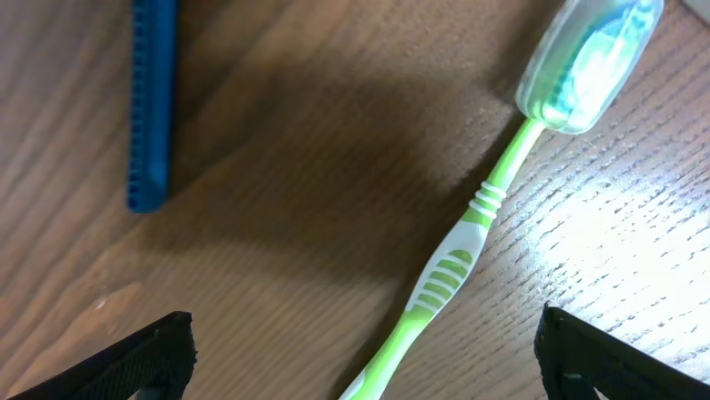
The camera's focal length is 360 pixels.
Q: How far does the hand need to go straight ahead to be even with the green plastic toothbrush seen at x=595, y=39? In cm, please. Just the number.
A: 2.1
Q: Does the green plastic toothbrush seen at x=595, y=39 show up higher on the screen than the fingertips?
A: yes
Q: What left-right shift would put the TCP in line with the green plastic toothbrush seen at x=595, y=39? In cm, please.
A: right by 5.6
